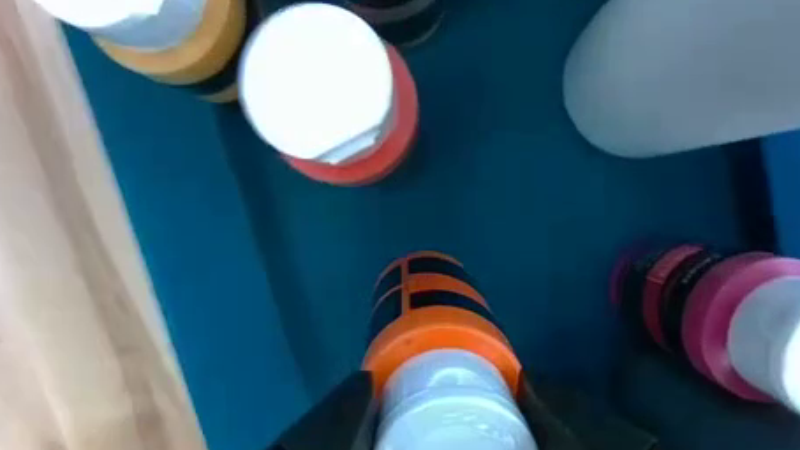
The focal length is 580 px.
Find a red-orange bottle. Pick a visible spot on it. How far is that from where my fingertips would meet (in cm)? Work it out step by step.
Where the fingertips would meet: pixel (460, 401), depth: about 10.9 cm
Red-orange bottle: pixel (323, 92), depth: about 10.1 cm
Ahead = object depth - fingertip depth = 10.1 - 10.9 = -0.8 cm
Right of the fingertips: about -2.5 cm
Down from the fingertips: about -5.6 cm
Distance = sqrt(ahead^2 + right^2 + down^2) = sqrt((-0.8)^2 + (-2.5)^2 + (-5.6)^2) = 6.2 cm
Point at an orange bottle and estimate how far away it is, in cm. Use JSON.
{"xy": [439, 399], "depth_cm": 8.7}
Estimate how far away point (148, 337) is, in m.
0.218
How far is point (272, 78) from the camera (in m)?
0.101
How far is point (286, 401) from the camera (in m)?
0.206
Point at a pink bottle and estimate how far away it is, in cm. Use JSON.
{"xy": [776, 325], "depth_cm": 10.9}
